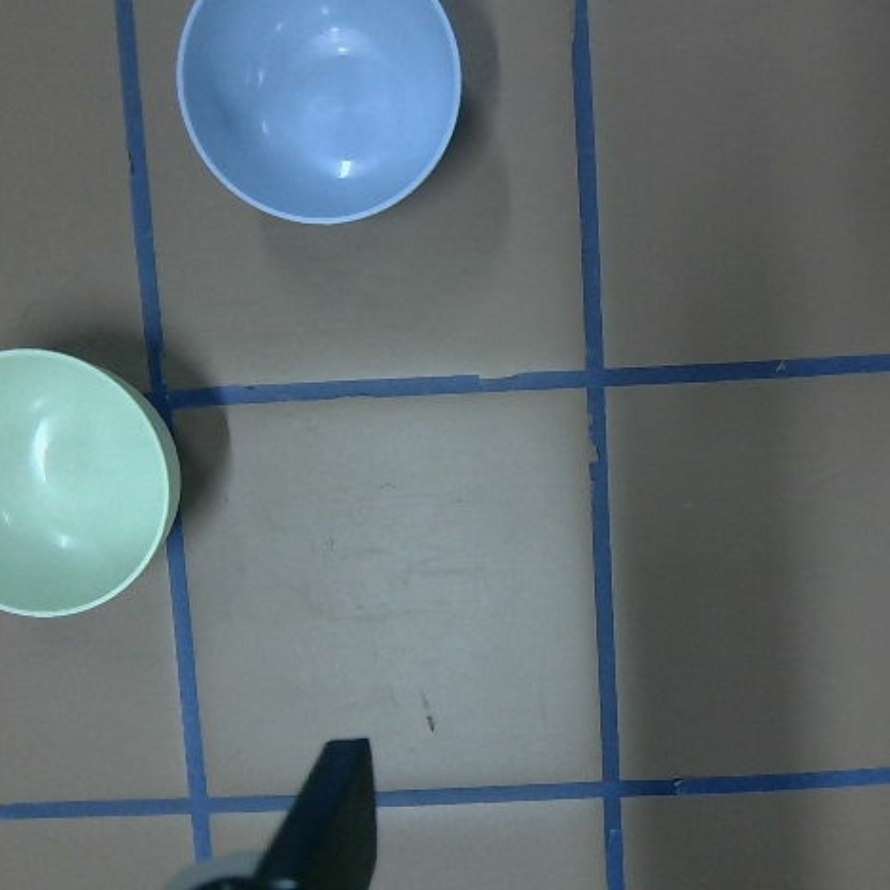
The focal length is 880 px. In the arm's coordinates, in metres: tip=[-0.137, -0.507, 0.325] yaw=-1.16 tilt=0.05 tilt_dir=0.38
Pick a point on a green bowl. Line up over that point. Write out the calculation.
Green bowl: at (67, 468)
Where the gripper would land: (593, 503)
Offset right in the picture ≈ -0.291 m
Offset up in the picture ≈ 0.028 m
Picture right, in the arm's axes = (cos(yaw), sin(yaw)) = (cos(-1.16), sin(-1.16)) = (0.399, -0.917)
Picture up, in the arm's axes = (-sin(yaw), cos(yaw)) = (0.917, 0.399)
Move = offset right × picture right + offset up × picture up = -0.291 × (0.399, -0.917) + 0.028 × (0.917, 0.399) = (-0.090, 0.278) m
Goal = tip + move = (-0.137, -0.507) + (-0.090, 0.278) = (-0.227, -0.229) m
Distance to move = √((-0.090)² + 0.278²) = 0.292 m
Lined up before the move (within 0.02 m)? 0.292 ≥ 0.02, so no
